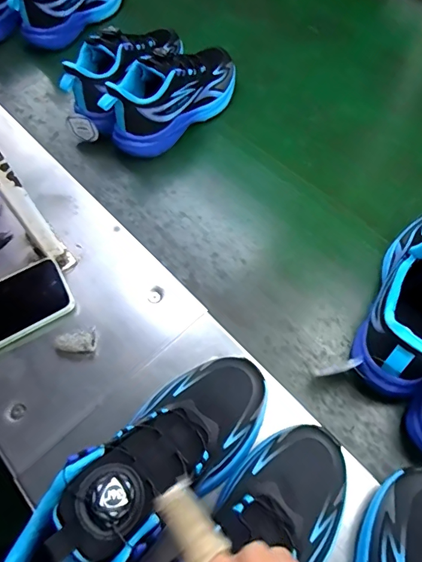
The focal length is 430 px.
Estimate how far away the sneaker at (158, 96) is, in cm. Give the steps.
Opposite edges: (111, 139), (229, 55)
Actual size across the line of sight ≈ 21.7 cm
Apparent size = sqrt((229 - 111)^2 + (139 - 55)^2) = 145 px
Distance from the camera = focal length * actual size / apparent size = 430 * 21.7 / 145 = 64.4 cm
